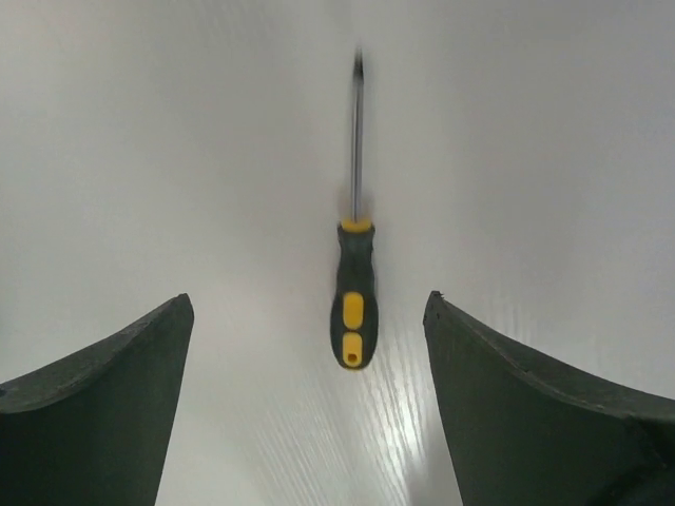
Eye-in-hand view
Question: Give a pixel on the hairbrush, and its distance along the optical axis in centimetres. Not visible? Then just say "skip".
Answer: skip

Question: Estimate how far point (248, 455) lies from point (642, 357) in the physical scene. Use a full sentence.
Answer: A string stretched from point (642, 357) to point (248, 455) would measure 25.9 centimetres.

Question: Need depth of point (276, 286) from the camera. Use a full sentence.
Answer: Relative to the camera, point (276, 286) sits at a depth of 25.1 centimetres.

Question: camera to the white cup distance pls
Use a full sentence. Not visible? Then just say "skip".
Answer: skip

